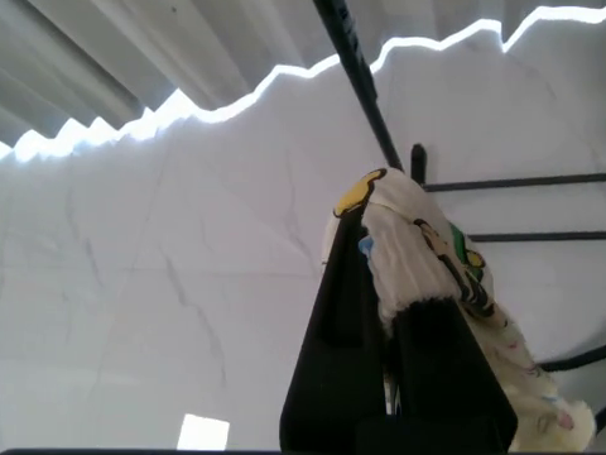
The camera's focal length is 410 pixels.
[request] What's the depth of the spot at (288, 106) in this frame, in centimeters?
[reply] It's roughly 130.2 cm from the lens.
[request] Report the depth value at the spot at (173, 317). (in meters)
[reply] The camera is 1.184 m from the spot at (173, 317).
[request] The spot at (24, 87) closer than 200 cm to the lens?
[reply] Yes.
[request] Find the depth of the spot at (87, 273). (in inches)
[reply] Maybe 54.2 in.
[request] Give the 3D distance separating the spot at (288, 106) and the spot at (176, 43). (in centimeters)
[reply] My estimate is 35.9 cm.
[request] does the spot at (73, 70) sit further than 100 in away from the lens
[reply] No.
